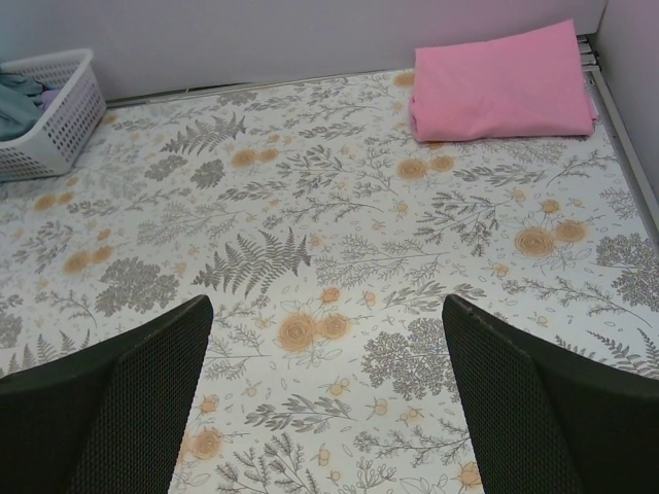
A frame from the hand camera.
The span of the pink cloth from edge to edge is 23.0 cm.
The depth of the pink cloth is 54.3 cm.
